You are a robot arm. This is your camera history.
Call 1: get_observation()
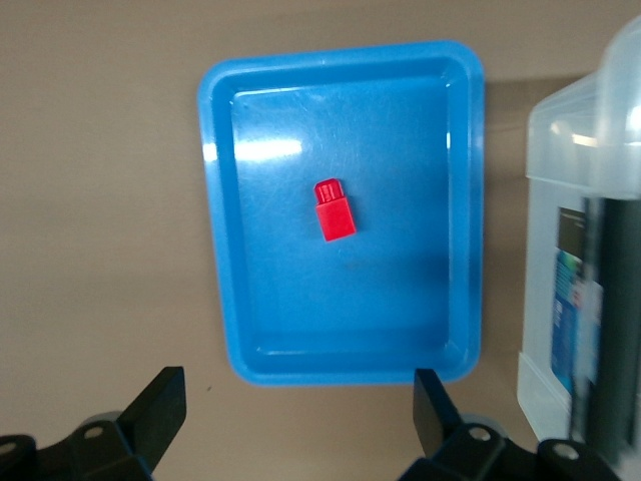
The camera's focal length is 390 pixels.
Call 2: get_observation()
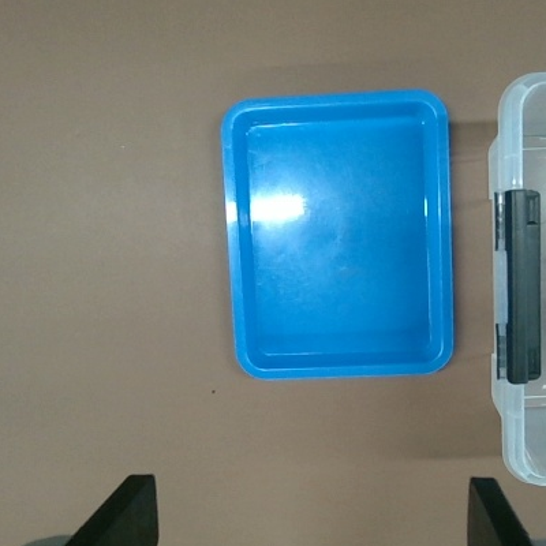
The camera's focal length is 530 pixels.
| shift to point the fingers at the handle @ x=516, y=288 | right by 0.166 metres, then up by 0.053 metres |
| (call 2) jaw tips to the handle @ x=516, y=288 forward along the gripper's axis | 0.325 metres |
